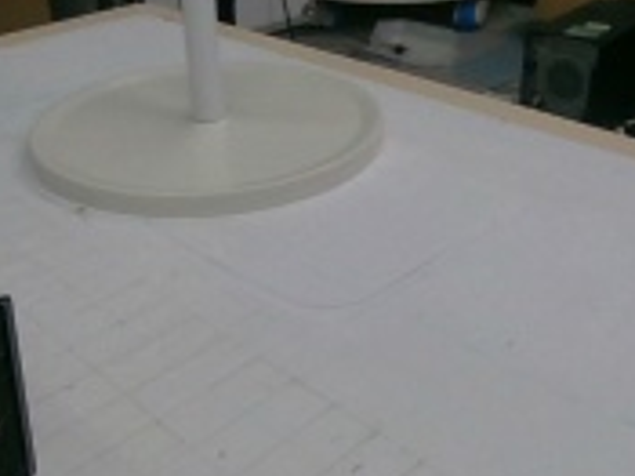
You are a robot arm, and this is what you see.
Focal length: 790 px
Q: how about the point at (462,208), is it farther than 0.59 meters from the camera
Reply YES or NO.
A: NO.
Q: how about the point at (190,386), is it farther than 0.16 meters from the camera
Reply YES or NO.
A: YES.
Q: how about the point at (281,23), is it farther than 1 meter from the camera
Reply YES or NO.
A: YES.
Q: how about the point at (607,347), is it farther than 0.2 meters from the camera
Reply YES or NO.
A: YES.
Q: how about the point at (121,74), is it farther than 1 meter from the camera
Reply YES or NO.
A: NO.
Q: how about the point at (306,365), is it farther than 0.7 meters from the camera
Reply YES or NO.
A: NO.
